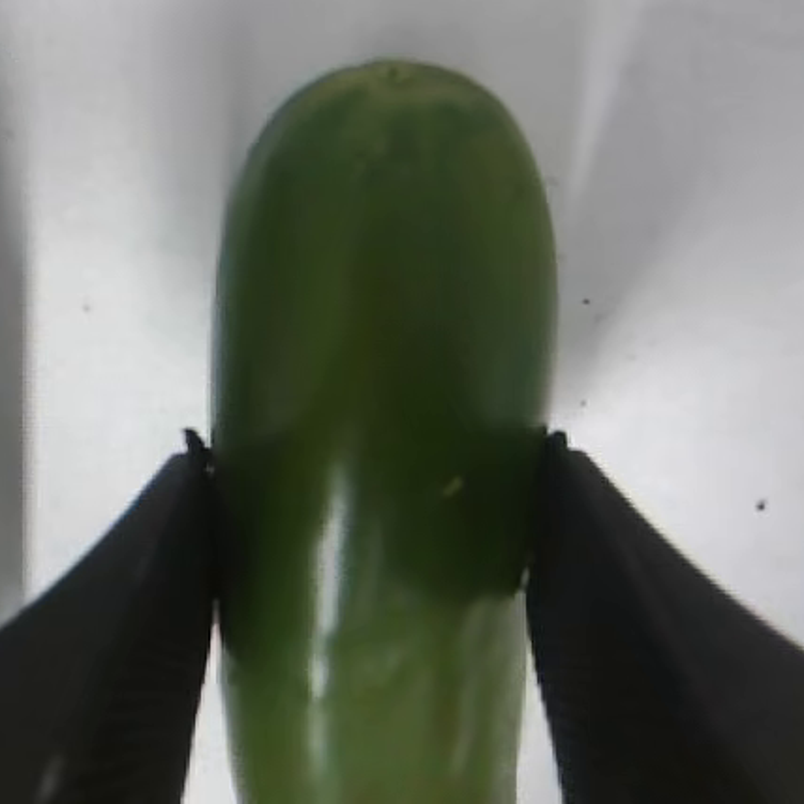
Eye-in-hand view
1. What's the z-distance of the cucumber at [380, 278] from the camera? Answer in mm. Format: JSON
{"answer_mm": 101}
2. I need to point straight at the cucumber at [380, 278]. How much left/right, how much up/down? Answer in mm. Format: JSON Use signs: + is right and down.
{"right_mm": 1, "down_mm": -36}
